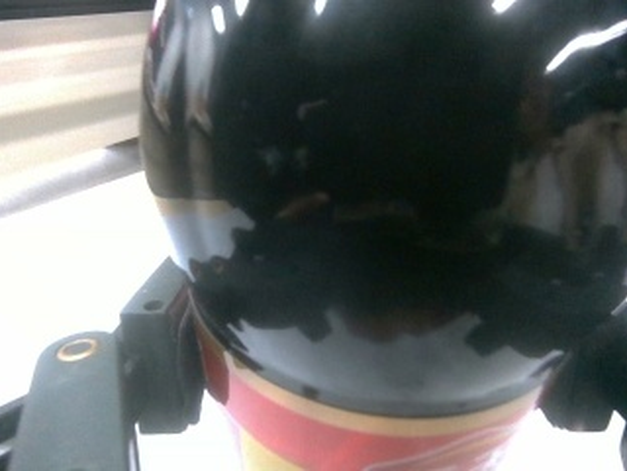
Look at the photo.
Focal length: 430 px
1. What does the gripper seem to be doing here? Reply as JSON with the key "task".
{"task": "gripping or closing around a glossy, rounded container"}
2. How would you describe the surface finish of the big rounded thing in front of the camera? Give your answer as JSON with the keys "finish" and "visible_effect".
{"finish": "smooth and glossy", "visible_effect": "reflections and bright highlights"}
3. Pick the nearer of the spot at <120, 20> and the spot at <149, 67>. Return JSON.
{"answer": "spot at <149, 67>"}
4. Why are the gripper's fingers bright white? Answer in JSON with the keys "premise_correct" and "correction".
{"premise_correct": false, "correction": "The gripper's fingers are dark grey or black, not bright white."}
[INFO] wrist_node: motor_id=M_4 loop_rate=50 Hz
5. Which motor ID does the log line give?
The log line gives the motor ID as M_4.
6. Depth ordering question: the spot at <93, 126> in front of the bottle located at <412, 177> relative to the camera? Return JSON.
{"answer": false}
